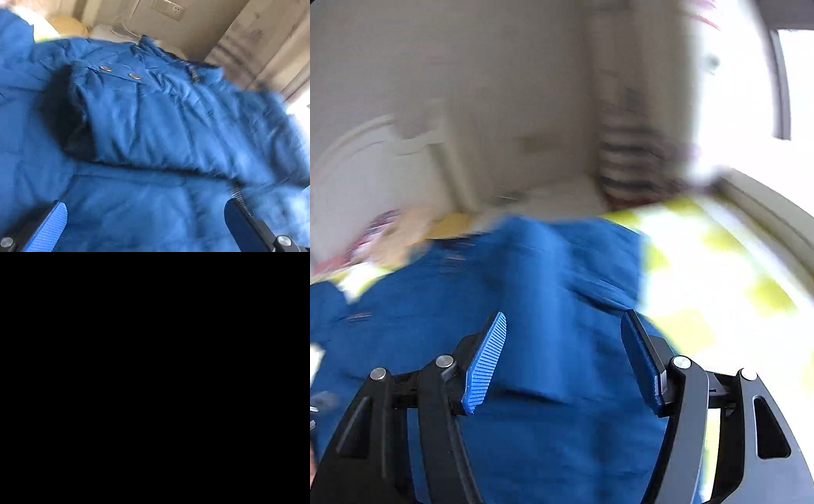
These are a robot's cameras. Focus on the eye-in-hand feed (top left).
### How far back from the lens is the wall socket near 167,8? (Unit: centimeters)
Approximately 89.0 cm.

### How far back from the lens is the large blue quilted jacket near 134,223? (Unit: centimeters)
Approximately 11.2 cm.

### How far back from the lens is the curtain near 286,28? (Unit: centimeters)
Approximately 61.4 cm.

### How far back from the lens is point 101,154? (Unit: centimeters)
Approximately 12.0 cm.

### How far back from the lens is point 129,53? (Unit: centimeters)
Approximately 29.3 cm.

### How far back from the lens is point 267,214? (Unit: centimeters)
Approximately 16.8 cm.

